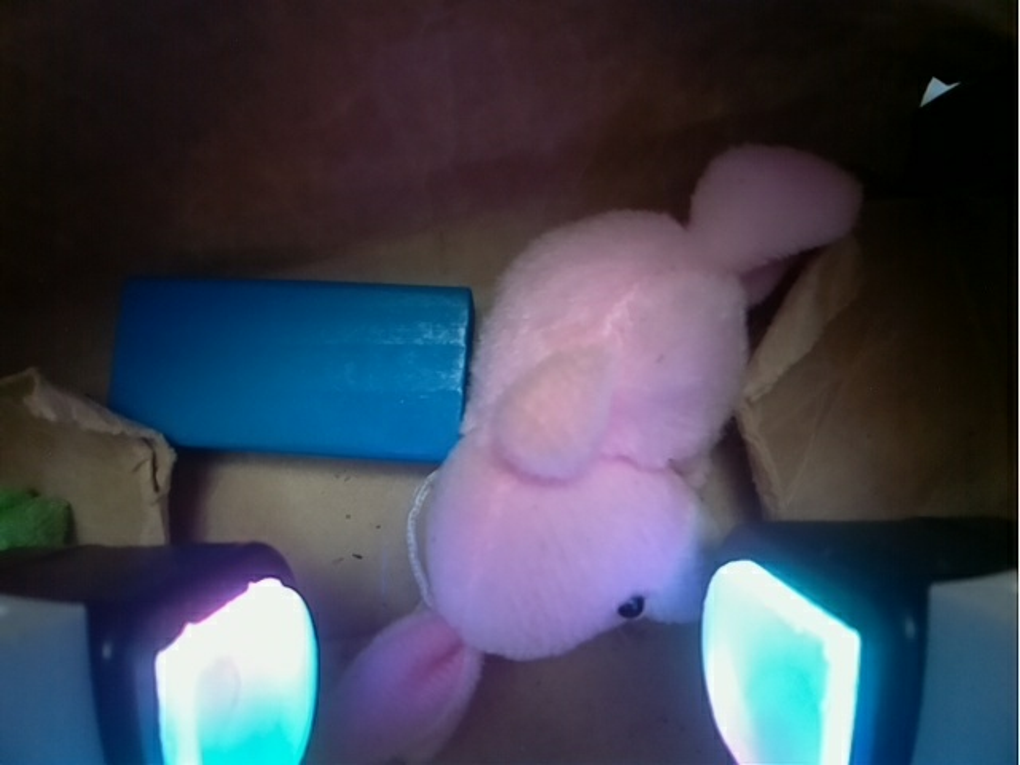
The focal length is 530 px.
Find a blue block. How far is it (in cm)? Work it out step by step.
Location: (295, 367)
Edges: (285, 454), (295, 280)
Span in pixels = sqrt((295 - 285)^2 + (454 - 280)^2) = 174 px
Real span ≈ 2.7 cm
Depth = focal length * real span / span in pixels = 530 * 2.7 / 174 = 8.2 cm
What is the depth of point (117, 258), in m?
0.09
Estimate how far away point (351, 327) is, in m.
0.08
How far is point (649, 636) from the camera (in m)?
0.08
